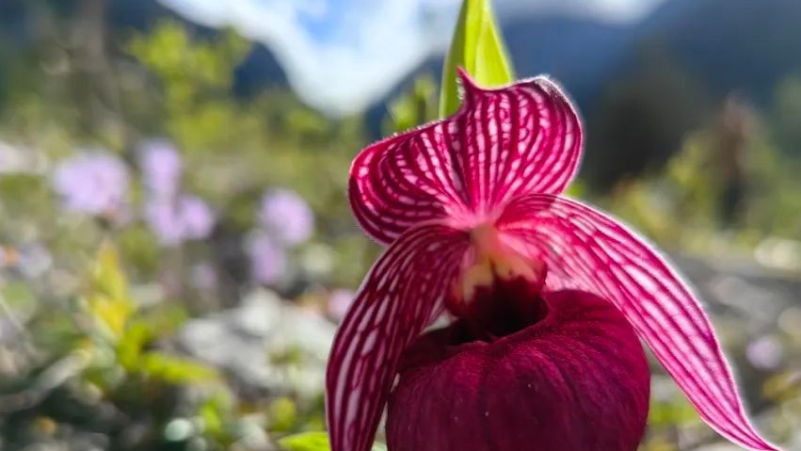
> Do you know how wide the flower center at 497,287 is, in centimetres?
Approx. 1.7 centimetres.
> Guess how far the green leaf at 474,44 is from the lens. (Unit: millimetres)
Approx. 167 millimetres.
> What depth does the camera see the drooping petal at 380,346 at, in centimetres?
Approx. 17.0 centimetres.
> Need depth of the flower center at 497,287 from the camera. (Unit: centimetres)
Approx. 17.9 centimetres.
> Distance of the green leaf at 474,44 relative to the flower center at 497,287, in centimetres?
Approx. 4.4 centimetres.
